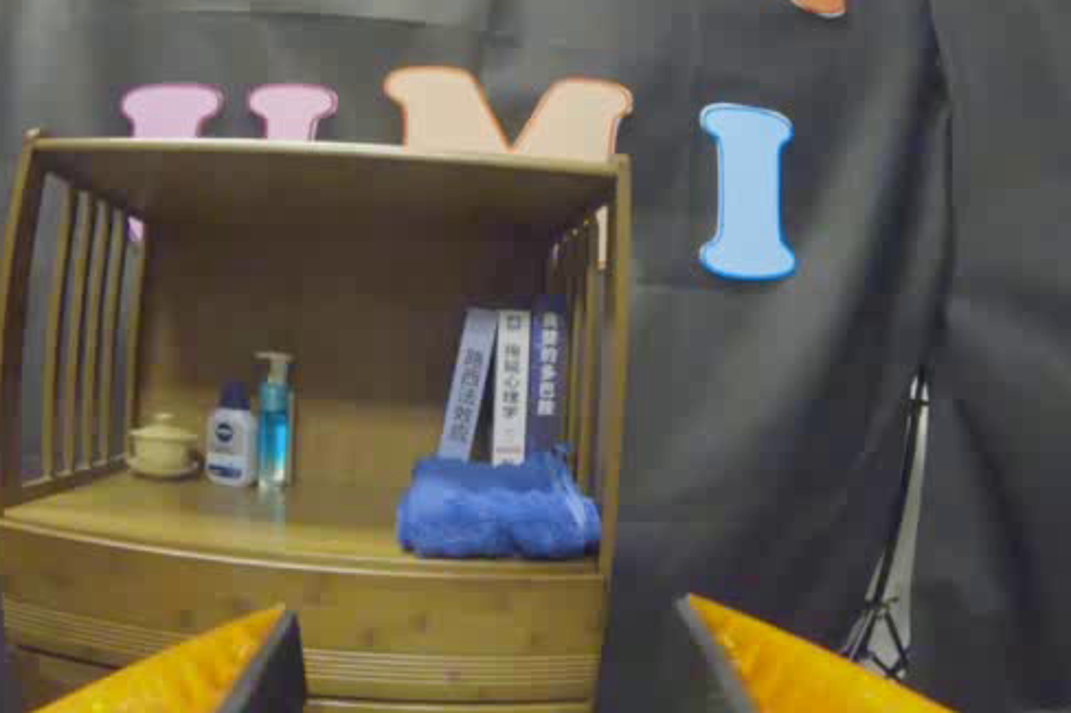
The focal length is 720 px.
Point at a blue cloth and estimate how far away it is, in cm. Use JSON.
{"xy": [483, 512], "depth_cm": 58.2}
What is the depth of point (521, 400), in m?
0.78
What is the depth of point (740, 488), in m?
1.02
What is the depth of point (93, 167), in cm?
63.2
